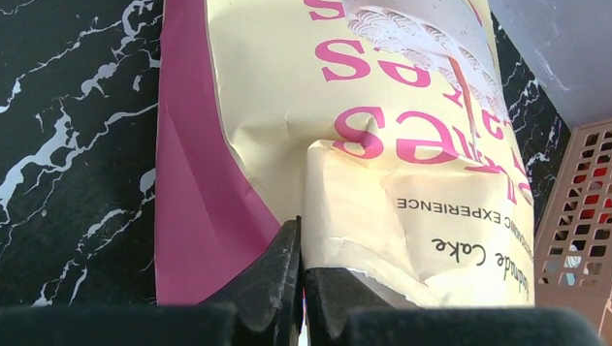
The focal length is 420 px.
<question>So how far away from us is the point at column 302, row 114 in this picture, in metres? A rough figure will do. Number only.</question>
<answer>0.14</answer>
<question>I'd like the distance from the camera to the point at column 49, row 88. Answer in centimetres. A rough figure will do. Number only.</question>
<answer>26</answer>
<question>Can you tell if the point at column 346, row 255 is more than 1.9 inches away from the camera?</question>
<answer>Yes.</answer>
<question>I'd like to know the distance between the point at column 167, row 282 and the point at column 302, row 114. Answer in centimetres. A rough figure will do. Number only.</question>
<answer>12</answer>
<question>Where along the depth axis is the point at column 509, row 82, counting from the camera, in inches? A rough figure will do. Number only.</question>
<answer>19</answer>
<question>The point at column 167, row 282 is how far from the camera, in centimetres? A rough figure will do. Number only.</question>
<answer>21</answer>
